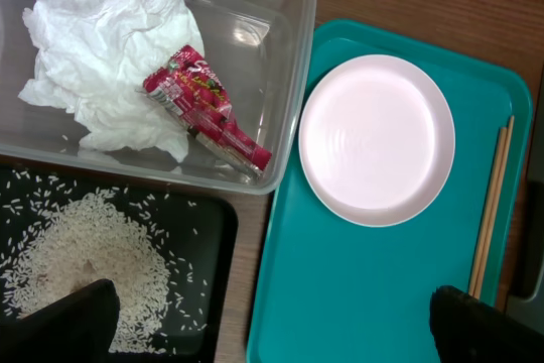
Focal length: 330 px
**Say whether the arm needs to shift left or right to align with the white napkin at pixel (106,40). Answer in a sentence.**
Relative to my fingers, the white napkin at pixel (106,40) is on my left.

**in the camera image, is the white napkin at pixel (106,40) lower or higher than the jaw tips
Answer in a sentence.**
The white napkin at pixel (106,40) is higher in the camera image.

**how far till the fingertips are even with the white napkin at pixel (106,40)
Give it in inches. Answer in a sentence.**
The forward distance from the fingertips along the gripper's axis to the white napkin at pixel (106,40) is 9.5 in.

